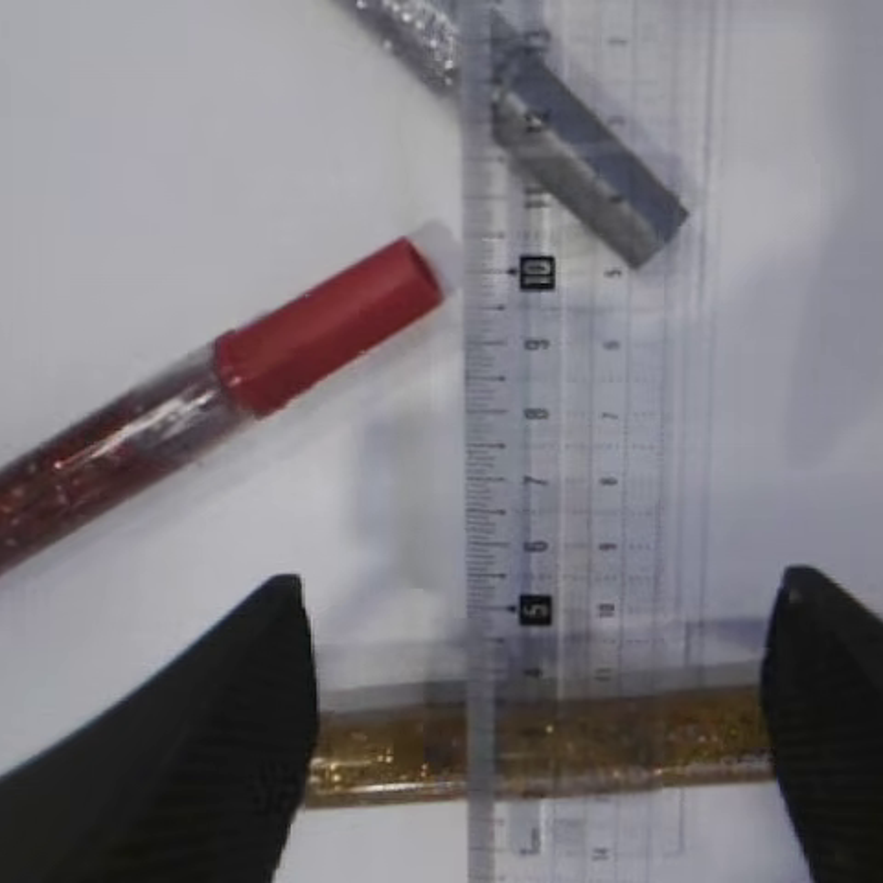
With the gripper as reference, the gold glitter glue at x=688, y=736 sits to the right.
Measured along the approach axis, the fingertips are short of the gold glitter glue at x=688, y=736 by 8 millimeters.
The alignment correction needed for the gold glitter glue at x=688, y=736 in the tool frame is 24 millimeters to the right and 33 millimeters down.
